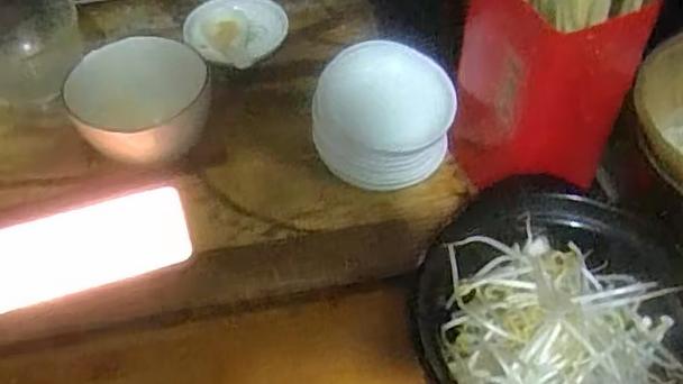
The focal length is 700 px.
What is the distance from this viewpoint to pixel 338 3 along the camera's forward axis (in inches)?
26.54

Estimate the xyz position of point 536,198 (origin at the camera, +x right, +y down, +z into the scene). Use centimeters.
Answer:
(12.0, 0.4, 43.4)

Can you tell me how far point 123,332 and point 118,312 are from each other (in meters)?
0.014

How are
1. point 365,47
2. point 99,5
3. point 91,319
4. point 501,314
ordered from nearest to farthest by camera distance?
point 501,314
point 91,319
point 365,47
point 99,5

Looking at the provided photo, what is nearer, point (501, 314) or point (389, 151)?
point (501, 314)

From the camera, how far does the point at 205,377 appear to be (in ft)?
1.459

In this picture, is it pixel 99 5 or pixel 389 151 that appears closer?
pixel 389 151

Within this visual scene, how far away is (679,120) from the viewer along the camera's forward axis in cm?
47.6

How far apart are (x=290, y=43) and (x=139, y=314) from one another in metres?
0.287

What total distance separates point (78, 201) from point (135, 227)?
2.37 inches

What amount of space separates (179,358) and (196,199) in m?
0.126

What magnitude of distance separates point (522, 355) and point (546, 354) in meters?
0.013

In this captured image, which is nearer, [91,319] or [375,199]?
[91,319]

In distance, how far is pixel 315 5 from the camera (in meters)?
0.667

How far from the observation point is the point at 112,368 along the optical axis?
45.0cm

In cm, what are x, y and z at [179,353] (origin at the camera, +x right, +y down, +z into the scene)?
(-10.5, 10.5, 45.7)

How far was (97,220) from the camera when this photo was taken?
0.502 metres

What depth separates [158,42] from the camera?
21.46 inches

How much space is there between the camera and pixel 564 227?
17.11 inches

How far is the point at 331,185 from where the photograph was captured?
0.527 metres

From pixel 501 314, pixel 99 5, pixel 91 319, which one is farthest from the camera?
pixel 99 5

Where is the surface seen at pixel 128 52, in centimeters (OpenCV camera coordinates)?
(-16.4, -10.7, 54.1)

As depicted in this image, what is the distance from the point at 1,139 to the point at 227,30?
213mm
